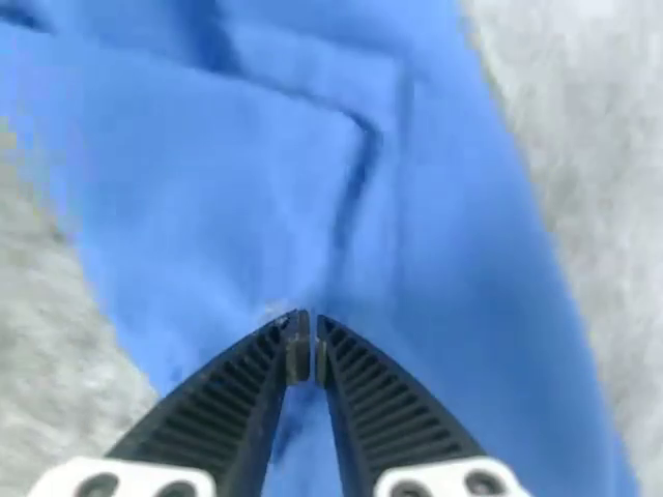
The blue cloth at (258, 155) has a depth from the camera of 132 mm.
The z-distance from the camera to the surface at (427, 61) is 138 mm.
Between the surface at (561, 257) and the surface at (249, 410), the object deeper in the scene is the surface at (561, 257).
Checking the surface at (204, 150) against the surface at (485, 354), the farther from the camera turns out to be the surface at (485, 354).
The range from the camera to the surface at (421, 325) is 148 mm.
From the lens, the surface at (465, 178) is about 141 mm away.
